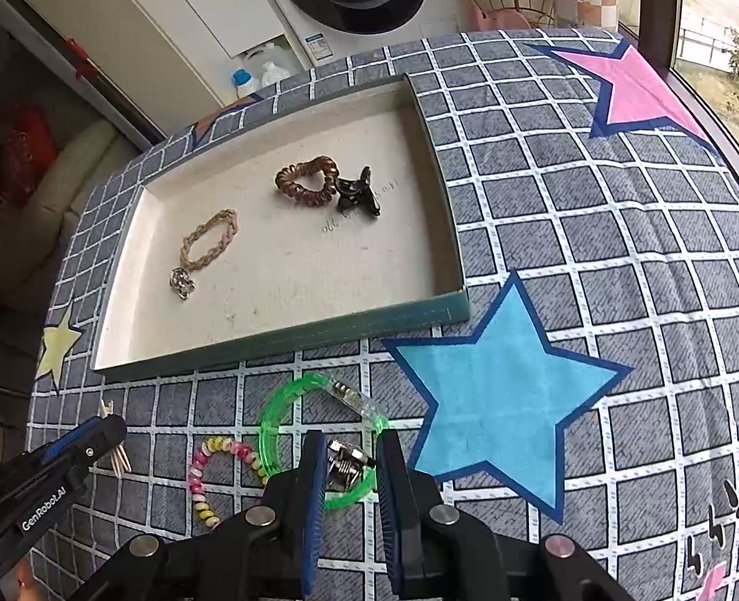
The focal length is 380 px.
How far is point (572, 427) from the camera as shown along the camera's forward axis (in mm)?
166

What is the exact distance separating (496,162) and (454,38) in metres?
0.200

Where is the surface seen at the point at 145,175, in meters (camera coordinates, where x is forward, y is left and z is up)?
(0.418, 0.285, 0.172)

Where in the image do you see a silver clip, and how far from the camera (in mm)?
(344, 465), 192 mm

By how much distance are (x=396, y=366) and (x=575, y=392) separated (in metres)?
0.100

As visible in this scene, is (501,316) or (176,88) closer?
(501,316)

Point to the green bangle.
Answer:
[275, 420]

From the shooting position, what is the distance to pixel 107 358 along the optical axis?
0.264m

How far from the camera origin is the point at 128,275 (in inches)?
12.17

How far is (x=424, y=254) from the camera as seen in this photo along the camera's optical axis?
0.230 meters

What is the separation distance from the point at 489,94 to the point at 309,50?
1.209 meters

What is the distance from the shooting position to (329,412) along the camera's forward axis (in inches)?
8.25

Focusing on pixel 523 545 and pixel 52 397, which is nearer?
pixel 523 545

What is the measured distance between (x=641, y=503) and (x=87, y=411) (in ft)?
1.422

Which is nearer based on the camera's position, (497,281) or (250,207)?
(497,281)

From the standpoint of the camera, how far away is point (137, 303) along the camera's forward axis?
0.308 meters

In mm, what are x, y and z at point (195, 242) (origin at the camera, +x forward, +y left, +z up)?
(307, 150, 53)

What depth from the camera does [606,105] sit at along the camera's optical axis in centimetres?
24.4

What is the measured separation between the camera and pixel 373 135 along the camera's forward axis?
0.294 m
